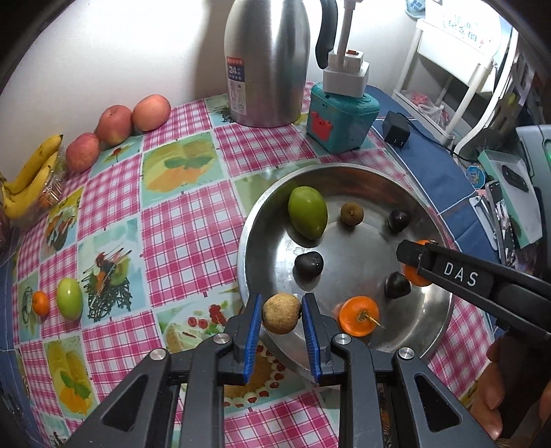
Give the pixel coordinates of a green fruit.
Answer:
(70, 298)

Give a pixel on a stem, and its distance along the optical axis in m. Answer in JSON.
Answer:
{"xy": [372, 320], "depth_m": 0.156}

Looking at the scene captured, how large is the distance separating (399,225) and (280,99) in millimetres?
239

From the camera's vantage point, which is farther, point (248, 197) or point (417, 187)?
point (417, 187)

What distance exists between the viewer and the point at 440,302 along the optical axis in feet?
0.573

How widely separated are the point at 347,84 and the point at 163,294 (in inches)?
11.92

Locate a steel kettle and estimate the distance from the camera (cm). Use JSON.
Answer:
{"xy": [267, 62], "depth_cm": 20.2}

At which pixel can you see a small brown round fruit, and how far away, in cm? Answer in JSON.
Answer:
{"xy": [281, 313], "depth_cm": 11.0}

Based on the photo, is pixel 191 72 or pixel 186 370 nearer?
pixel 186 370

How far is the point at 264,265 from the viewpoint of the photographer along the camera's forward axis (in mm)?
195

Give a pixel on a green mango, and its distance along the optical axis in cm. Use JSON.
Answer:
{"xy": [307, 212], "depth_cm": 19.7}

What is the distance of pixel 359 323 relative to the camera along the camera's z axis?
159 millimetres

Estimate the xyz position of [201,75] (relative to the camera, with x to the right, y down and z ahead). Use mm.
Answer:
(-150, -324, 296)

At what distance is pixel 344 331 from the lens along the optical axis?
16.8 cm

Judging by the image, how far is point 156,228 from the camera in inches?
8.48

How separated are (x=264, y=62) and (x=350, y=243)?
25.4cm

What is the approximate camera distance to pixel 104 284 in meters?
0.183

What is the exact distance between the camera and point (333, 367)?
0.207 feet

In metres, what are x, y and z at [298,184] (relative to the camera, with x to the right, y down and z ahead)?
(0.020, -0.062, 0.218)

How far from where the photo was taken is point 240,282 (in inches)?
6.54

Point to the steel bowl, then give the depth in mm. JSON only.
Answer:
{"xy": [434, 324], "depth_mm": 163}

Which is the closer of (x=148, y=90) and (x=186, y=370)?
(x=186, y=370)
